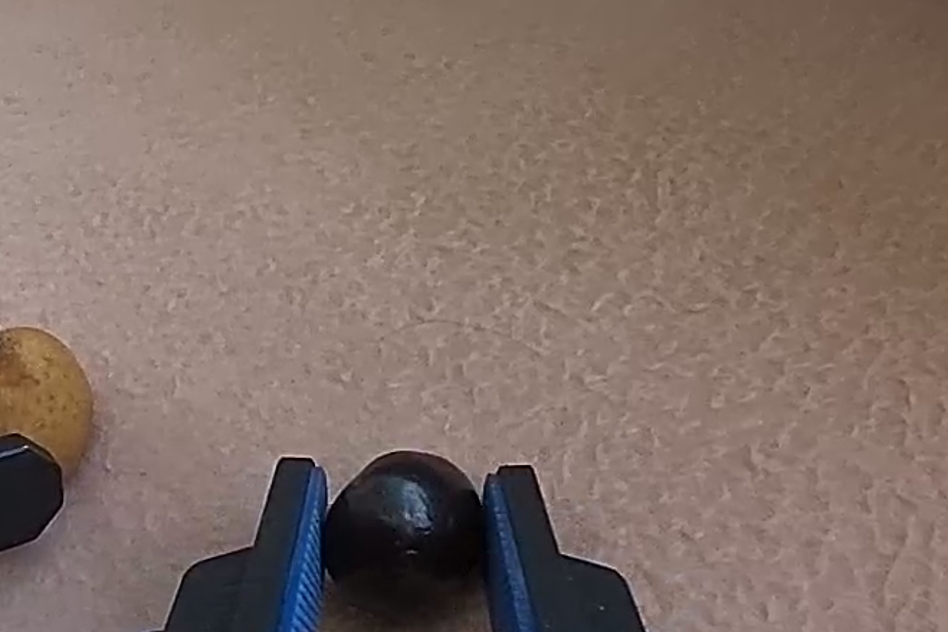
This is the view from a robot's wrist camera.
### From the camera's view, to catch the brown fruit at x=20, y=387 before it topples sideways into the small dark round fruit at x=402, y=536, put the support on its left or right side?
right

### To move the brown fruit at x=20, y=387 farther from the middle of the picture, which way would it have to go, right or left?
left

